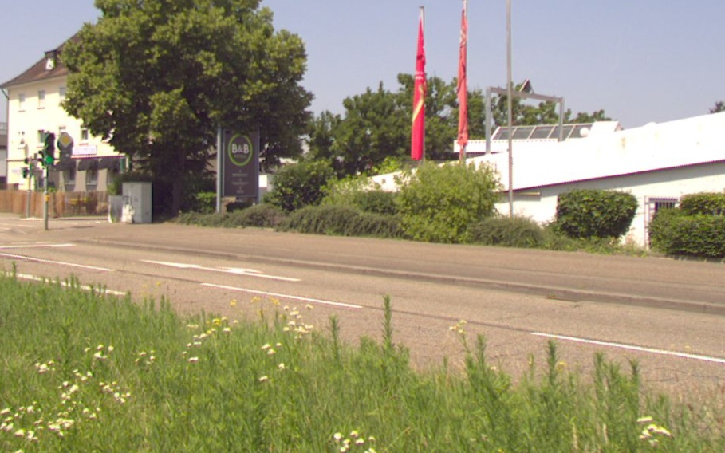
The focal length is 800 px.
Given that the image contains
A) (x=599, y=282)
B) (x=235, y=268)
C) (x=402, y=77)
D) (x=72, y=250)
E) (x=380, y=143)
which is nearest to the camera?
(x=599, y=282)

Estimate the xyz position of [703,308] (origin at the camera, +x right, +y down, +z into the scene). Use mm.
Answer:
(4574, 1048, 11363)

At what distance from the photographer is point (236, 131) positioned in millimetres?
27726

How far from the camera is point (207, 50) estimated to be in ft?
92.6

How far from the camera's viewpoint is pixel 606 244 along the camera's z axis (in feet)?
60.2

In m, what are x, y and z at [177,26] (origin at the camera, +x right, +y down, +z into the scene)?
(-6.31, -6.59, 26.18)

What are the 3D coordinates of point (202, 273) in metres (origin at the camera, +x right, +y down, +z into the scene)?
(-2.99, 0.85, 14.67)

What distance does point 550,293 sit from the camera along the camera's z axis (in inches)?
504

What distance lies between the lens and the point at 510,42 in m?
20.7

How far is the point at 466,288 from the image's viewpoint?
1340cm

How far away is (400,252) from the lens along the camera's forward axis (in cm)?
1822

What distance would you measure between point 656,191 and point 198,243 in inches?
588

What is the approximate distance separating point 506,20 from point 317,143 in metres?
22.7

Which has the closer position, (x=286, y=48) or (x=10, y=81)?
(x=286, y=48)

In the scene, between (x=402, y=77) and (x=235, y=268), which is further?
(x=402, y=77)

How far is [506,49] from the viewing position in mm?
20776

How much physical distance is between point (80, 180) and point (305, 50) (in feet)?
97.7

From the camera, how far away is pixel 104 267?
15.4m

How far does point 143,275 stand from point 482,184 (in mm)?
9405

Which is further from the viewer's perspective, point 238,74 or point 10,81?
point 10,81

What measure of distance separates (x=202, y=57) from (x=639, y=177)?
15025 millimetres

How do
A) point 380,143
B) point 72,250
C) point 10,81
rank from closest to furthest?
point 72,250
point 380,143
point 10,81

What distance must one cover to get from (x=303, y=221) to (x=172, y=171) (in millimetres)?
8020
